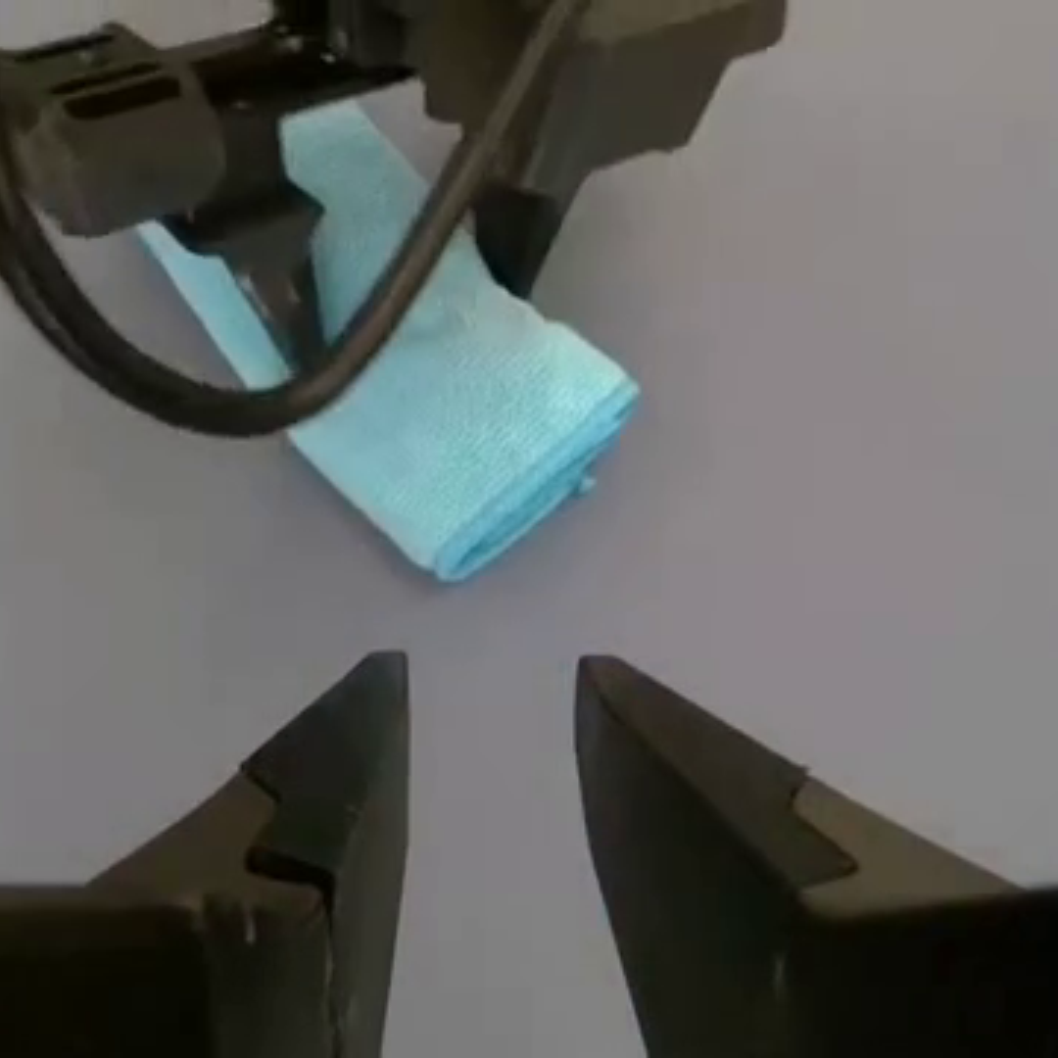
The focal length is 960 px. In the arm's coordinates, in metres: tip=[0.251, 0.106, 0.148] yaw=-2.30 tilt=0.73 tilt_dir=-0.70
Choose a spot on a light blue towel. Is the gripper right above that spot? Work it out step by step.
Light blue towel: at (530, 427)
Where the gripper would land: (452, 813)
Gap right in the picture ~ 0.020 m
Gap up in the picture ~ 0.089 m
Picture right, in the arm's axes = (cos(yaw), sin(yaw)) = (cos(-2.30), sin(-2.30)) = (-0.666, -0.746)
Picture up, in the arm's axes = (-sin(yaw), cos(yaw)) = (0.746, -0.666)
Move = gap right * picture right + gap up * picture up = 0.020 * (-0.666, -0.746) + 0.089 * (0.746, -0.666) = (0.053, -0.074) m
Target = tip + move = (0.251, 0.106) + (0.053, -0.074) = (0.304, 0.032) m
Length of the move = sqrt(0.053**2 + (-0.074)**2) = 0.091 m
Lined up (within 0.02 m)? 0.091 >= 0.02, so no
